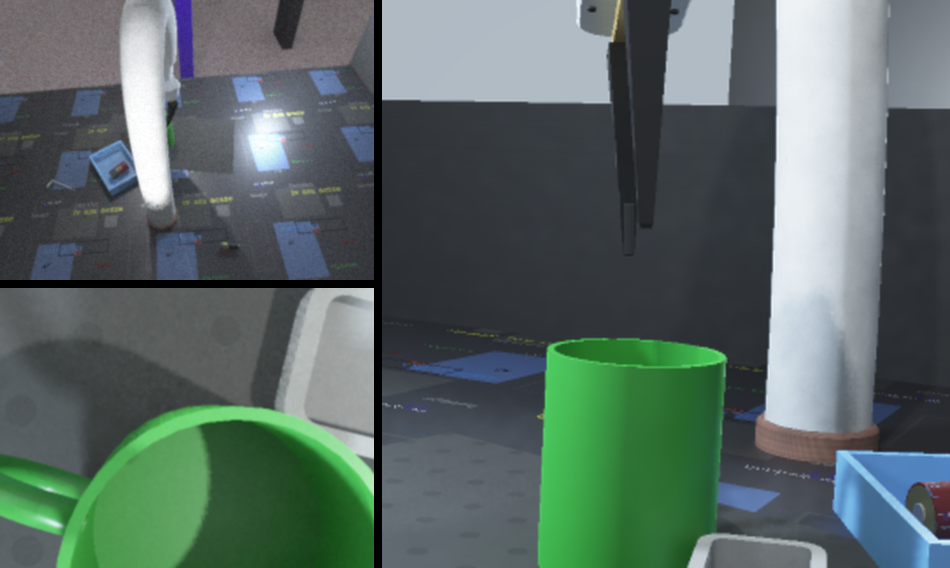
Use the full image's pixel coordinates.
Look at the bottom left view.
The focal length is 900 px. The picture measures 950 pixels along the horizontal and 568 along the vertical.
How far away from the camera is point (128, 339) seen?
321mm

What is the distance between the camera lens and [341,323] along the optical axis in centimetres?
32.1

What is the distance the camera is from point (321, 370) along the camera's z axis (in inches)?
12.63

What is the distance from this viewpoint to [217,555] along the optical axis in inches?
12.60

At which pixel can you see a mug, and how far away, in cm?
(215,565), 32.0 cm

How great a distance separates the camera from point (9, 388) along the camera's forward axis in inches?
12.57

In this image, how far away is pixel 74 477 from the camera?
11.58 inches
